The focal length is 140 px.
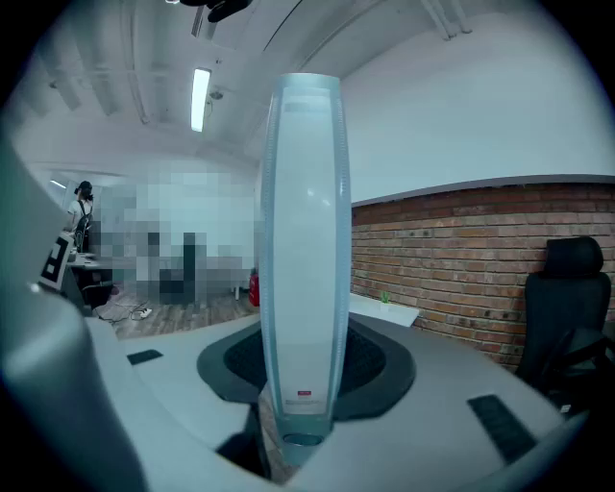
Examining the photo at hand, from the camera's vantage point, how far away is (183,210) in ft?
7.97

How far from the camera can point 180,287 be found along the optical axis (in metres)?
2.00

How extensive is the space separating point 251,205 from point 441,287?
3.52 meters

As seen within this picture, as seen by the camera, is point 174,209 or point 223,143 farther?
point 223,143

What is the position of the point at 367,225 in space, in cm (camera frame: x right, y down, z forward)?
(44.8, -13.6, 106.2)

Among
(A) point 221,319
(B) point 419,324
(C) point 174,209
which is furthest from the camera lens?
(C) point 174,209

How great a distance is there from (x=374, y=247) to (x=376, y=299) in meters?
0.37

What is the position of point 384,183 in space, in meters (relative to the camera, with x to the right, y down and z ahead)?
(0.482, -0.381, 0.825)

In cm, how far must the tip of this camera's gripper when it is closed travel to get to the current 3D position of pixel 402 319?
75.9

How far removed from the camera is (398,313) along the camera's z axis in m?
0.68

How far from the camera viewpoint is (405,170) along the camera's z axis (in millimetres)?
716

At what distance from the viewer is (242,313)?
2.04 meters

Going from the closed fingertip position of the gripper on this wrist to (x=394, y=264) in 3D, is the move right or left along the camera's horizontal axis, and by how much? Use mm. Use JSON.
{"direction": "right", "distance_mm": 570}

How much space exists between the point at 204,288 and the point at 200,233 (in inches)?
45.88

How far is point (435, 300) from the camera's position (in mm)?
642

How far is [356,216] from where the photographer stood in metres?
1.16

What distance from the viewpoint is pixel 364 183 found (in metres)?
0.95

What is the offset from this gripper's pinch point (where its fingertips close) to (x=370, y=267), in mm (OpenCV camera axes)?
(458, 127, 906)

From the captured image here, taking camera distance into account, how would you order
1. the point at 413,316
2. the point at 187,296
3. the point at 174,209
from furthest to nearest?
the point at 174,209 → the point at 187,296 → the point at 413,316

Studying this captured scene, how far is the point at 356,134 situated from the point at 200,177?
3.25 m

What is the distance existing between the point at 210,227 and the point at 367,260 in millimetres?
3092

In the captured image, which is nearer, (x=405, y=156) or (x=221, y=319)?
(x=405, y=156)

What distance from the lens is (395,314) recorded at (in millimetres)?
668

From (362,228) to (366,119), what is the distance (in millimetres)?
911

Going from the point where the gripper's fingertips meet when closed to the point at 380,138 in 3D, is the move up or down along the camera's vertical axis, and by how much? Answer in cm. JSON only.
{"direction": "up", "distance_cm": 79.8}

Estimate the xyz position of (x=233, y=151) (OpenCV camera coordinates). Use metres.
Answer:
(-1.742, -2.137, 2.841)
